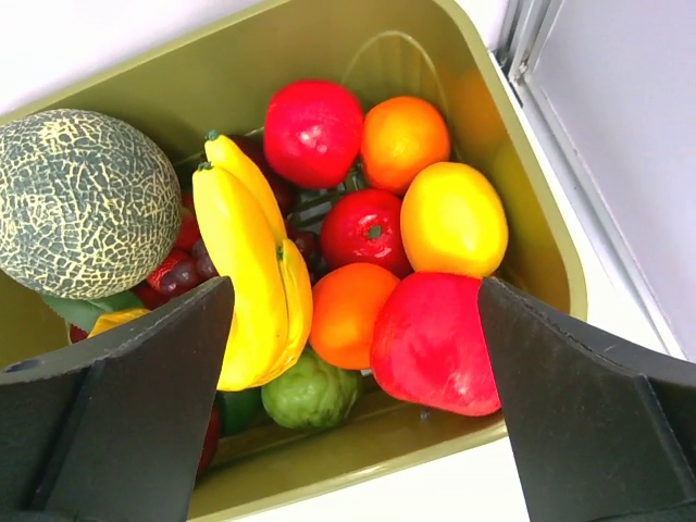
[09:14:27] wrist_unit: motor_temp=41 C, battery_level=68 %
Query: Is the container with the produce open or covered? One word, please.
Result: Open
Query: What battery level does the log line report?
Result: The log reports a battery level of 68 %.
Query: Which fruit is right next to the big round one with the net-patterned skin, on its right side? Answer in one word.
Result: Bananas
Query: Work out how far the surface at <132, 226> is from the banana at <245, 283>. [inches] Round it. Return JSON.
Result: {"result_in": 4}
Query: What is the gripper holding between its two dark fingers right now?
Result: Nothing
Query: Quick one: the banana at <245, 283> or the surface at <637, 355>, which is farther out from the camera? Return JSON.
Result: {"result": "banana at <245, 283>"}
